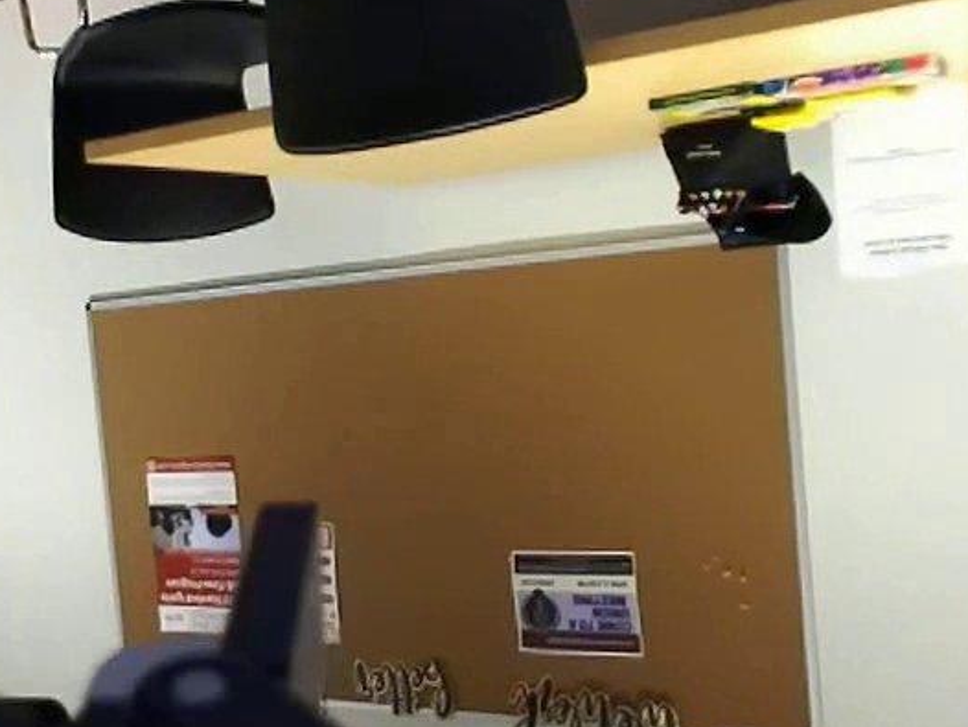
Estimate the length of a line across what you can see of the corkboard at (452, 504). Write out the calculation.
Real span: about 97.7 cm
Endpoints: (433, 274), (470, 708)
Apparent span = sqrt((470 - 433)^2 + (708 - 274)^2) = 436 px
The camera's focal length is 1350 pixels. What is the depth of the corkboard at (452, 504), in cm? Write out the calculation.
Distance from the camera = focal length * real span / apparent span = 1350 * 97.7 / 436 = 302.5 cm
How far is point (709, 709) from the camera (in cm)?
273.9
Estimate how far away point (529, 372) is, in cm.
289.2
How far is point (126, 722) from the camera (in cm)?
11.3
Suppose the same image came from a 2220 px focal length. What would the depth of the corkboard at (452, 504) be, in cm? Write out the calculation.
Distance from the camera = focal length * real span / apparent span = 2220 * 97.7 / 436 = 497.5 cm
